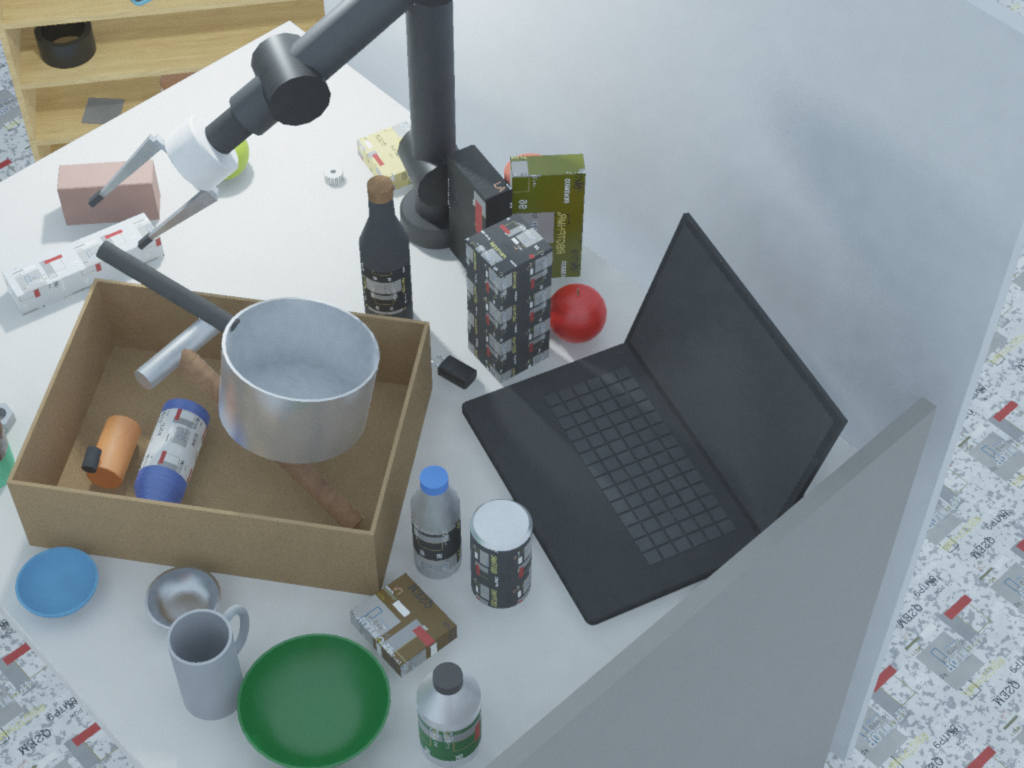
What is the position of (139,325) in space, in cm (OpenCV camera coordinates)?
(-44.7, -7.0, 209.6)

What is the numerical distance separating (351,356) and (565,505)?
295 mm

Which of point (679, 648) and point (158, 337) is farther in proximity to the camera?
point (158, 337)

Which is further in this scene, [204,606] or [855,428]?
[855,428]

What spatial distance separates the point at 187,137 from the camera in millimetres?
1987

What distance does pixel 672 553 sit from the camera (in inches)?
76.26

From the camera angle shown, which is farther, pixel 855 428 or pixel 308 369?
pixel 855 428

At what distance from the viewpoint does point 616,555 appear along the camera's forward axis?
1.936 m

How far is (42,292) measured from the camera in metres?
2.159

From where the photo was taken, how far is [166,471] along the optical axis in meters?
1.949

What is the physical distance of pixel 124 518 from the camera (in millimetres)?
1877

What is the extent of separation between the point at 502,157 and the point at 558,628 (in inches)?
31.41

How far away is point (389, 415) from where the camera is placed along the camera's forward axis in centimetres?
207.0

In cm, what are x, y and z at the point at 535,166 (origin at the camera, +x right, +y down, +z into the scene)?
(2.8, -25.9, 208.1)

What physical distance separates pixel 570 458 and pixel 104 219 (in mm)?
710

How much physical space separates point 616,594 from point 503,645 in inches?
5.36

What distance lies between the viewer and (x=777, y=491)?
6.280 feet

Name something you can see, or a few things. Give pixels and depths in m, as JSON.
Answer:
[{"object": "bottle", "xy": [436, 525], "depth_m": 1.848}, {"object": "block", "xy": [116, 203], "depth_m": 2.244}]
